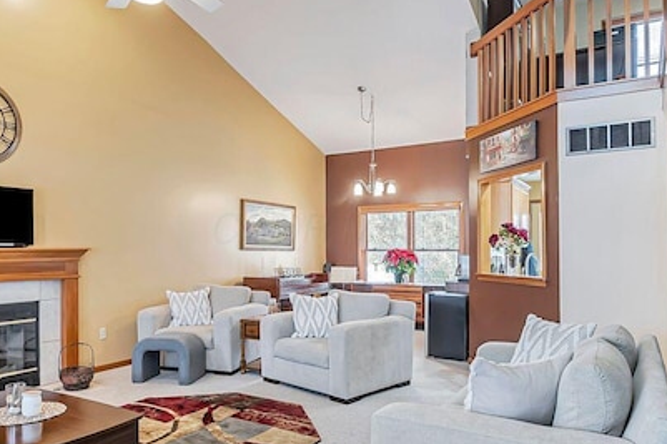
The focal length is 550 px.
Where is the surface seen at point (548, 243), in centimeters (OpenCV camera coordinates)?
(178, 18, 466)

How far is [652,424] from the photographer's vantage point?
5.75 feet

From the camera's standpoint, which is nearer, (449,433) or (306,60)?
(449,433)

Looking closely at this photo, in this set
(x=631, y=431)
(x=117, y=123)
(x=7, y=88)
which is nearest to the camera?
(x=631, y=431)

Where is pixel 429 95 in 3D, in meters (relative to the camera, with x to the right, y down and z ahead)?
(1.26, -1.65, 7.29)

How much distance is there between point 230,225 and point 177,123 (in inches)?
60.8

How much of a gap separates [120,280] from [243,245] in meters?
2.01

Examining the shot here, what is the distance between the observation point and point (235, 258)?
24.5 feet

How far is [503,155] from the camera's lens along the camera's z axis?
5251 millimetres

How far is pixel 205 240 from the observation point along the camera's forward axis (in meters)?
7.01

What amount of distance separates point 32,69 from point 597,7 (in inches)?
252

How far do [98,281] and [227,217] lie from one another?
2.08m

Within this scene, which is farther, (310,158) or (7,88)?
(310,158)

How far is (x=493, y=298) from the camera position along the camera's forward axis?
5.37m

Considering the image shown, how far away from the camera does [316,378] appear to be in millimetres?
4809

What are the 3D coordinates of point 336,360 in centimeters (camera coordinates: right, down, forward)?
(2, 115, 460)

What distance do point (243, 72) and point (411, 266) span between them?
11.8 feet

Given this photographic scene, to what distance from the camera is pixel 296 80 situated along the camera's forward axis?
745cm

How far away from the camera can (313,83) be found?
24.4 ft

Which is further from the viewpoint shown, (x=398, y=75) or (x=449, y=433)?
(x=398, y=75)

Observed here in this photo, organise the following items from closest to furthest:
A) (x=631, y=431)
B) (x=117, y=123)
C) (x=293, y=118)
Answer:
(x=631, y=431) → (x=117, y=123) → (x=293, y=118)

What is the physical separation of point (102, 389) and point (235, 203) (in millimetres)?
3180

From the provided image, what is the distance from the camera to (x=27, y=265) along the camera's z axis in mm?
5012
